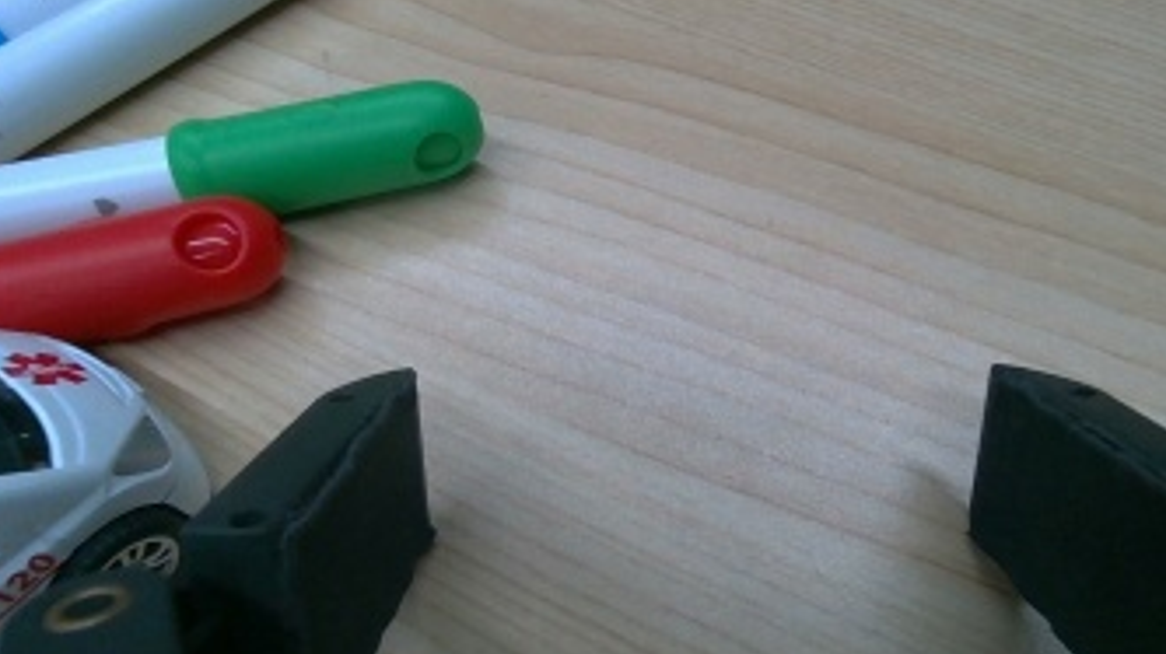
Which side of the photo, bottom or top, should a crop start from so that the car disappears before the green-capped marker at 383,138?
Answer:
bottom
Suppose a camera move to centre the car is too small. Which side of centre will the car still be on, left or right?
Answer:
left
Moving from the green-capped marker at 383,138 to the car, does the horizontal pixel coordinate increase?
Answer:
no
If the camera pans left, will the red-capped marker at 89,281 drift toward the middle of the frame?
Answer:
yes
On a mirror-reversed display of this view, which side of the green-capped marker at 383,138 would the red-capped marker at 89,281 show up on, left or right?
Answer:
right
